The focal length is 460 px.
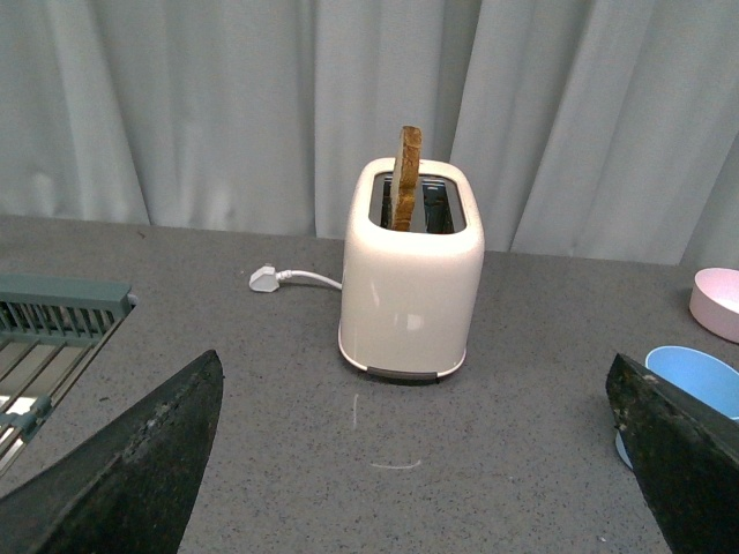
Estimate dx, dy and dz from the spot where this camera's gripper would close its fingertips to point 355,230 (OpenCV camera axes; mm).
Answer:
(-23, -67, 315)

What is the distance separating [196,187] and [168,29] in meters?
0.22

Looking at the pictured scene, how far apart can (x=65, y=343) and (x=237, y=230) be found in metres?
0.29

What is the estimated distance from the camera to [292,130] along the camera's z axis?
0.66 meters

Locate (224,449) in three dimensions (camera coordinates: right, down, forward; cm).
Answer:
(-12.8, 14.7, 40.7)

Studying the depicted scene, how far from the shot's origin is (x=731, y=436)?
7.2 cm

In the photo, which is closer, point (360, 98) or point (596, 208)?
point (360, 98)

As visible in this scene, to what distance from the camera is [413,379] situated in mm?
472

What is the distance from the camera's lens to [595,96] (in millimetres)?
582

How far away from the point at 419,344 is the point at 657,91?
46.4 centimetres

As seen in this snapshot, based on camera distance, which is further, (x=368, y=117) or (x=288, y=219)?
(x=288, y=219)

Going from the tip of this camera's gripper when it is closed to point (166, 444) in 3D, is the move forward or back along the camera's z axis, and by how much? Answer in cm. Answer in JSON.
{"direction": "back", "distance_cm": 2.6}

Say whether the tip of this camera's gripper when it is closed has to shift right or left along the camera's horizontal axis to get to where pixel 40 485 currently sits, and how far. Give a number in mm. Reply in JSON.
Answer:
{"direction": "left", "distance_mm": 55}

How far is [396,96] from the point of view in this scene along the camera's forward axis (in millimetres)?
613

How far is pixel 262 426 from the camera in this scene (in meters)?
0.43

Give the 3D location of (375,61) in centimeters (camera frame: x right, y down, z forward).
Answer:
(0.9, -28.8, 59.5)

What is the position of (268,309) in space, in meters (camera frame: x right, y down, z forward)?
(-0.125, 0.033, 0.576)

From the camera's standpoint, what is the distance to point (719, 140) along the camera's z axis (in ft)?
2.00

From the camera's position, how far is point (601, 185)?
25.93 inches

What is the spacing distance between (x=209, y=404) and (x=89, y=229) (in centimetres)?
77.5

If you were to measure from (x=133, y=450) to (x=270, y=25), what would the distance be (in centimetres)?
63.0

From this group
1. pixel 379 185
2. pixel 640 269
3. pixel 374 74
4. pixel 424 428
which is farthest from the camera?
pixel 640 269

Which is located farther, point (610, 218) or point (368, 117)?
point (610, 218)

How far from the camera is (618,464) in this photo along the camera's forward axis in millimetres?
415

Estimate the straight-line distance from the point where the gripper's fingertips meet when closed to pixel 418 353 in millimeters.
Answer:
357

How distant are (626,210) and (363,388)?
488 millimetres

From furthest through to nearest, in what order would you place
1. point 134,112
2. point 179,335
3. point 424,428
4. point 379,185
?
point 134,112 → point 179,335 → point 379,185 → point 424,428
